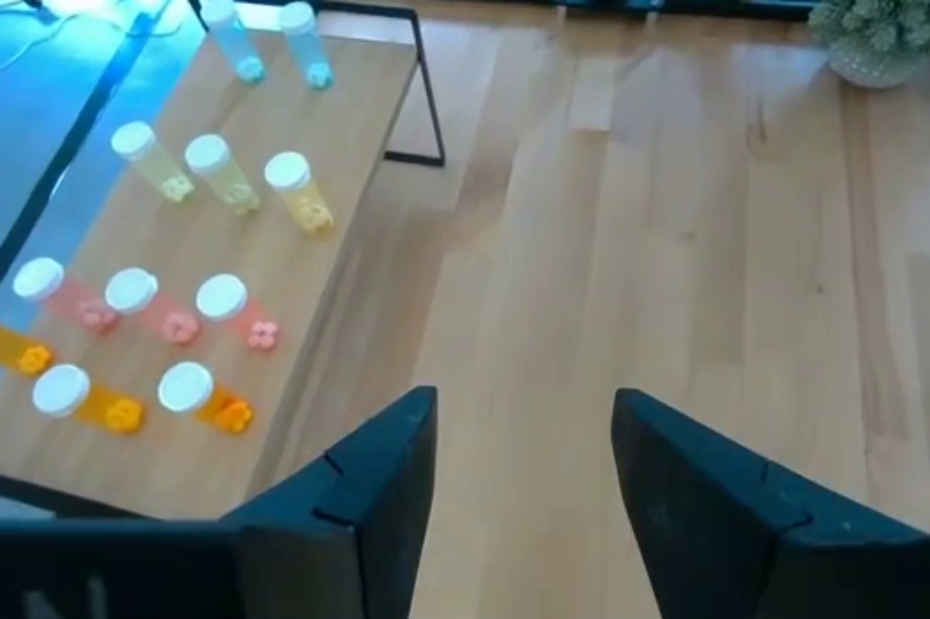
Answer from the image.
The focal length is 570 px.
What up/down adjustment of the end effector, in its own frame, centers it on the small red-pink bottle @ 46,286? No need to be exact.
0.04 metres down
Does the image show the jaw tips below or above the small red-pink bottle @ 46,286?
below
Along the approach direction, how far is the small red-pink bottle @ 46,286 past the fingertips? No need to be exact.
approx. 0.22 metres
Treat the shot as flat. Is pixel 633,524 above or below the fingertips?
below
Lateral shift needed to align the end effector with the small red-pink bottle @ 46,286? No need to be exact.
0.27 metres left
